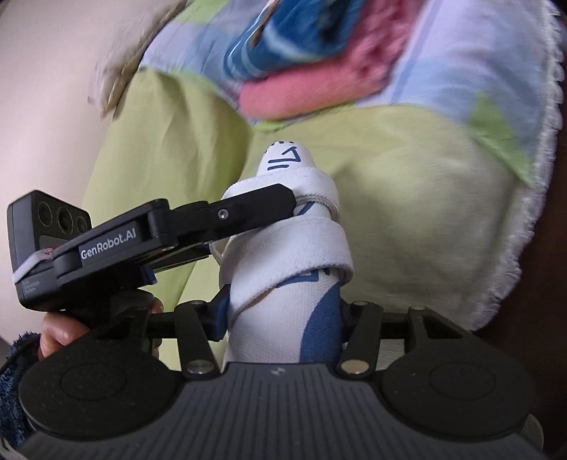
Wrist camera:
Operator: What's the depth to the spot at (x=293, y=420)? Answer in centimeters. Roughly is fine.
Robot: 4 centimetres
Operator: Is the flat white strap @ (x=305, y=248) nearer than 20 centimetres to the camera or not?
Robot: yep
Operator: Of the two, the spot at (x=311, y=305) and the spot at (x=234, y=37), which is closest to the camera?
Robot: the spot at (x=311, y=305)
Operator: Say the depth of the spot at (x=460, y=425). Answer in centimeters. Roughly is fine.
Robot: 3 centimetres
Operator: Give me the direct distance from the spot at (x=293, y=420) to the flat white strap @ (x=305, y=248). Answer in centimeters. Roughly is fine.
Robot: 7 centimetres
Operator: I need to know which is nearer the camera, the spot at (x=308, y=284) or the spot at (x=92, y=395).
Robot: the spot at (x=92, y=395)
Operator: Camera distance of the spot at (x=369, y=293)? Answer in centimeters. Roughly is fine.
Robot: 23 centimetres
